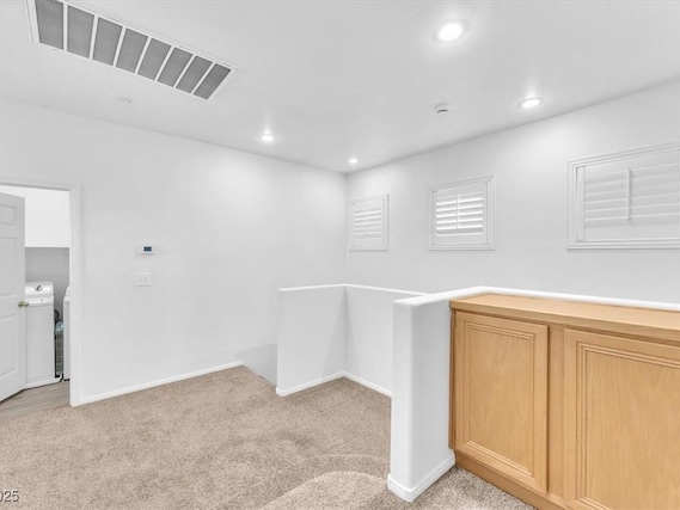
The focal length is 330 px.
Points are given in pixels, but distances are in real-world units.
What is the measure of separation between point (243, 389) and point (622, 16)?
3.89 m

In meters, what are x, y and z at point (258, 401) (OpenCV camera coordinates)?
(-0.74, 1.34, 2.97)

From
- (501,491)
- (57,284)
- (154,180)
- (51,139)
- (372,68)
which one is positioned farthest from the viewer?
(57,284)

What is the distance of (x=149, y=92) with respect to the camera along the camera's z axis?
2.53 meters

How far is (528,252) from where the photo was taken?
3.17 metres

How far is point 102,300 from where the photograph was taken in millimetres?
3022

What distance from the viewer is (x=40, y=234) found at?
4051 millimetres

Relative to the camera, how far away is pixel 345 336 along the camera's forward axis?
3.46 meters

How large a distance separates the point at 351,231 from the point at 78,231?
3312 mm

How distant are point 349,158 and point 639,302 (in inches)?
129

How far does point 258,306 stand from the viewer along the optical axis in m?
4.08

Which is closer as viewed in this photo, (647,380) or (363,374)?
(647,380)

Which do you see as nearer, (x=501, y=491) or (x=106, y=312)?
(x=501, y=491)

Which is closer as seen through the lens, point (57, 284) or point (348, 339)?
point (348, 339)

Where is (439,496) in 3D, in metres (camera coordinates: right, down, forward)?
(0.54, 1.32, 1.80)

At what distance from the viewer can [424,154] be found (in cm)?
403

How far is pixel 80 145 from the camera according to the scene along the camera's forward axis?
2907 millimetres

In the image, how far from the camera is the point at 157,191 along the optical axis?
3.32 meters

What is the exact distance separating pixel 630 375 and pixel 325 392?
233 cm

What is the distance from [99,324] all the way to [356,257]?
3.24 metres

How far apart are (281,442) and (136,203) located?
2595 millimetres

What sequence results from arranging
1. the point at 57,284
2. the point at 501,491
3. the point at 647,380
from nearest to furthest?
the point at 647,380
the point at 501,491
the point at 57,284

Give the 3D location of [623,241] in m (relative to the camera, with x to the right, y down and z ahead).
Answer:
(2.24, -0.10, 2.64)
